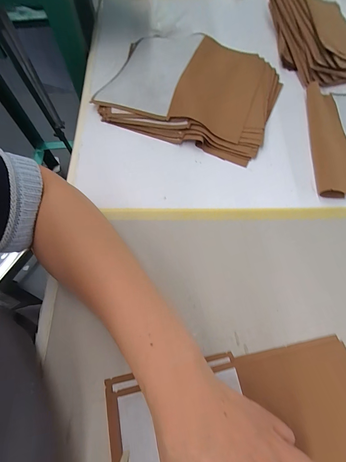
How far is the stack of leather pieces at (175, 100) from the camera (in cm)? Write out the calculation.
Endpoints: (95, 92), (261, 146)
Real size ≈ 25.4 cm
Apparent size = √((261 − 95)² + (146 − 92)²) = 175 px
Focal length ≈ 260 px
Distance from the camera = focal length × real size / apparent size = 260 × 25.4 / 175 = 37.7 cm
